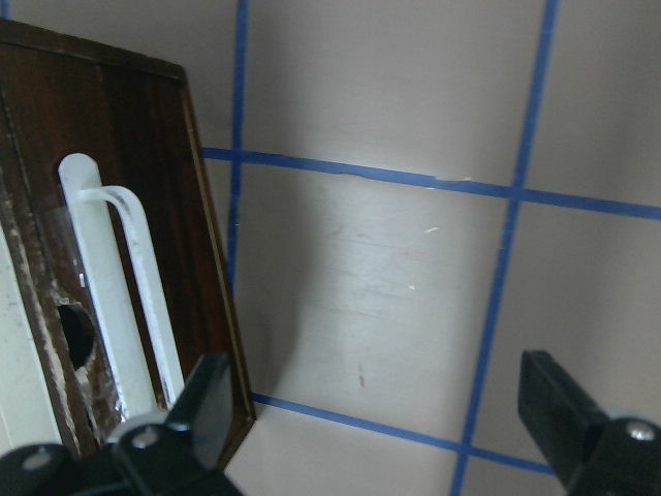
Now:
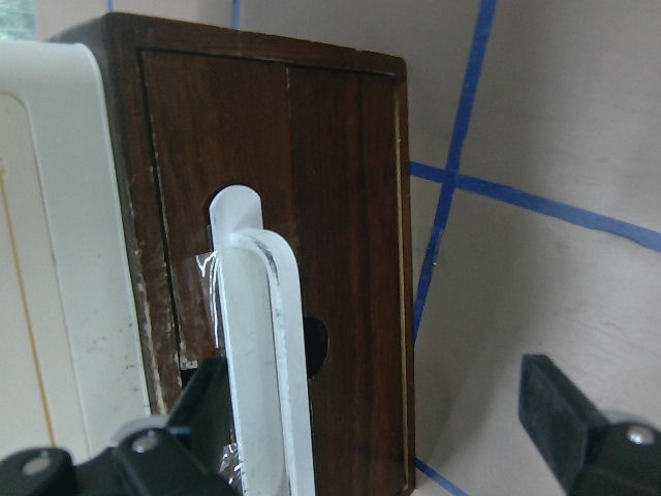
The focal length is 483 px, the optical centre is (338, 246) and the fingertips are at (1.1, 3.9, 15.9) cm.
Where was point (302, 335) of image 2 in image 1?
[155, 262]
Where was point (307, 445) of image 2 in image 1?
[174, 352]
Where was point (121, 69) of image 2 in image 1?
out of view
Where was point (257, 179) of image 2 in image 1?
[91, 150]
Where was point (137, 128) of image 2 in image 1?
out of view
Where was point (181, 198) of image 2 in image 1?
[34, 161]
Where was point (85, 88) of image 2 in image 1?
out of view
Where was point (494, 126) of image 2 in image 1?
[261, 112]
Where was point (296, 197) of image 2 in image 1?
[122, 168]
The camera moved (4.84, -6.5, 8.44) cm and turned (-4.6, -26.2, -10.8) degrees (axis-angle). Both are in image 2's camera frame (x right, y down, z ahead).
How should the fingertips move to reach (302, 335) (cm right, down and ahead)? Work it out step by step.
Match in image 1: (155, 262)
Lens distortion: small
Without the rotation = (155, 262) rotated by (4.6, 26.2, 10.8) degrees = (387, 211)
Disparity in y = 211 - 335 = -124 px
Pixels from centre = 211 - 246 = -35 px
Depth = (focal length * move down - pixels from centre * move ahead) / disparity = (483 * (-6.5) - (-35) * 8.44) / (-124) = (-3139.5 - (-295.4)) / (-124) = -2844.1 / (-124) = 22.9 cm
Right of the camera = (x - centre x) * depth / focal length = (302 - 338) * 22.9 / 483 = -1.7 cm
Down from the camera = (y - centre y) * depth / focal length = (335 - 246) * 22.9 / 483 = 4.2 cm
From the fingertips = (right, down, depth) - fingertips = (-1.7, 4.2, 22.9) - (1.1, 3.9, 15.9) = (-2.8, 0.3, 7.0) cm
Between the fingers? no
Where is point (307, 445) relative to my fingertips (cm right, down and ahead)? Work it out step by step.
Match in image 1: (174, 352)
Lens distortion: small
Without the rotation = (174, 352) rotated by (4.6, 26.2, 10.8) degrees = (388, 297)
Disparity in y = 297 - 445 = -148 px
Pixels from centre = 297 - 246 = 51 px
Depth = (focal length * move down - pixels from centre * move ahead) / disparity = (483 * (-6.5) - 51 * 8.44) / (-148) = (-3139.5 - 430.44) / (-148) = -3569.94 / (-148) = 24.1 cm
Right of the camera = (x - centre x) * depth / focal length = (307 - 338) * 24.1 / 483 = -1.5 cm
Down from the camera = (y - centre y) * depth / focal length = (445 - 246) * 24.1 / 483 = 9.9 cm
From the fingertips = (right, down, depth) - fingertips = (-1.5, 9.9, 24.1) - (1.1, 3.9, 15.9) = (-2.6, 6.0, 8.2) cm
Between the fingers? no
